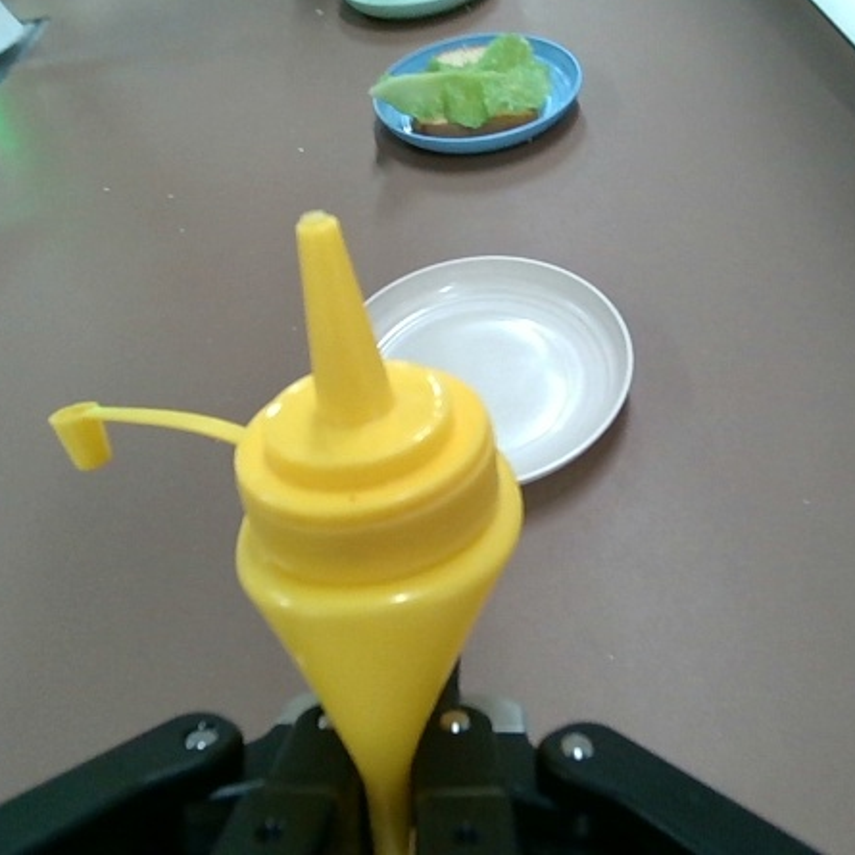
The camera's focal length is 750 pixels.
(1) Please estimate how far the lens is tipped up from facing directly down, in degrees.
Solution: around 39 deg
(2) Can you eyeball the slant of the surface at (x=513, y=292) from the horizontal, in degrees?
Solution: around 24 deg
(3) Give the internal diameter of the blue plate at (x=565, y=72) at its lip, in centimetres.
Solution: around 18.8 centimeters
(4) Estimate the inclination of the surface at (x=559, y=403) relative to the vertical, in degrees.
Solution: around 85 deg
